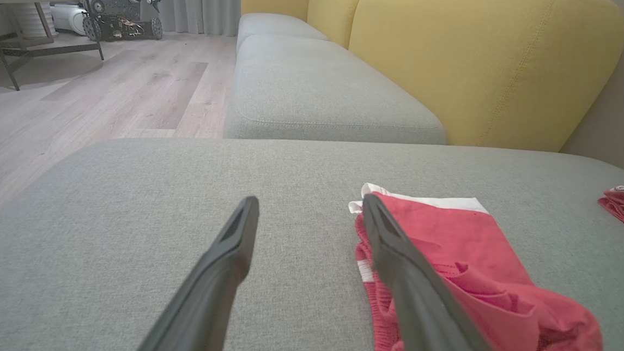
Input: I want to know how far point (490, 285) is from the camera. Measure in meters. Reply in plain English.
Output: Around 0.15 metres.
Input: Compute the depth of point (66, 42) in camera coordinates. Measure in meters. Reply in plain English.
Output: Somewhere near 2.29 metres.
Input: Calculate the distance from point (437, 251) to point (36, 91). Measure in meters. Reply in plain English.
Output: Approximately 2.04 metres.
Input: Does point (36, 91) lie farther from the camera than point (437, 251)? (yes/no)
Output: Yes
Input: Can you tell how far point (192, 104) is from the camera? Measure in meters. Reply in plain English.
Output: 1.45 metres.
